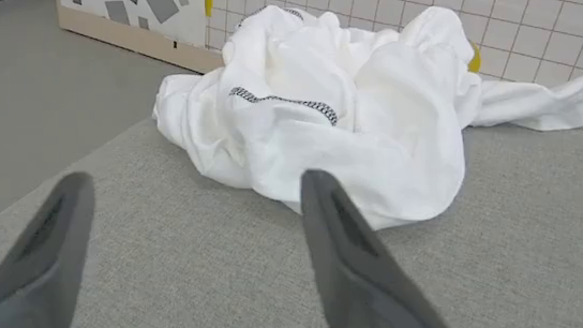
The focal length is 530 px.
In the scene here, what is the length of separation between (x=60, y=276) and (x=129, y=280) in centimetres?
21.5

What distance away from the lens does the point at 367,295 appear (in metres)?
0.086

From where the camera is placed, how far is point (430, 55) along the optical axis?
41.0 cm

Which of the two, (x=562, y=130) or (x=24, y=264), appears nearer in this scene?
(x=24, y=264)

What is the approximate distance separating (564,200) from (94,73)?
3.935 ft

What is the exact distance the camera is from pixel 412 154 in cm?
32.4

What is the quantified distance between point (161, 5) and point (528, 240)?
1146 mm

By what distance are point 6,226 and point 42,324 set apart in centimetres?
29.1

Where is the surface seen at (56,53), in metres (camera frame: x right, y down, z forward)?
(-0.668, -0.322, 1.396)

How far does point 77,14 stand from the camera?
4.697ft

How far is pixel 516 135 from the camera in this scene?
1.442ft

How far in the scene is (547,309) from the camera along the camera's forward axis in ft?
0.962

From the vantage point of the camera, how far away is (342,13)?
1102mm

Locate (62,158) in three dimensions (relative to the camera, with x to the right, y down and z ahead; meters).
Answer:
(-0.462, -0.013, 0.998)

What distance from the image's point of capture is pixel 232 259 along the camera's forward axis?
298mm

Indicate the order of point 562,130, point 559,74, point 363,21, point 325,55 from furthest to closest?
point 363,21 > point 559,74 > point 562,130 > point 325,55

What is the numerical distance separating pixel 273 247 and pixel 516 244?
0.137m

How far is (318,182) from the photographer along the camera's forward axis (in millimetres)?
110

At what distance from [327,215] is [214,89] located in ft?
0.860

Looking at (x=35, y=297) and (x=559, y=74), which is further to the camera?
(x=559, y=74)

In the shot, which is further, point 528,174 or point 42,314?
point 528,174

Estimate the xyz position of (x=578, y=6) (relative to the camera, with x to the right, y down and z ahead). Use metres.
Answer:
(0.451, -0.254, 0.936)

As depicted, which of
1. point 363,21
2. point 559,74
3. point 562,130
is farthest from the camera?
point 363,21
